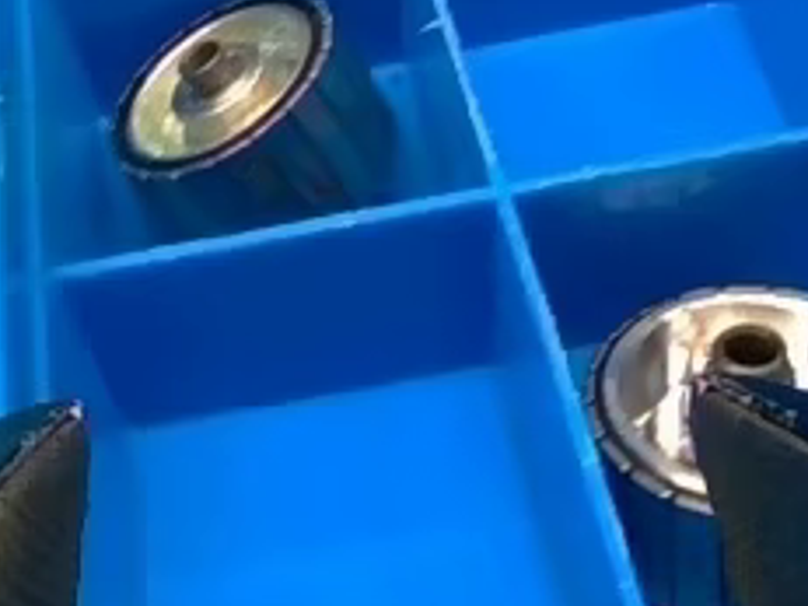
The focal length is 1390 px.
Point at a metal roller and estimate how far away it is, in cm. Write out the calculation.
Position in the image: (253, 124)
Endpoints: (118, 139), (376, 87)
Span in pixels = √((376 − 118)² + (139 − 87)²) = 263 px
Actual span ≈ 3.6 cm
Depth = focal length × actual span / span in pixels = 1390 × 3.6 / 263 = 19.0 cm
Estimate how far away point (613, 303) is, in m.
0.178
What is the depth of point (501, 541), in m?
0.175
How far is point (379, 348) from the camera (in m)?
0.183
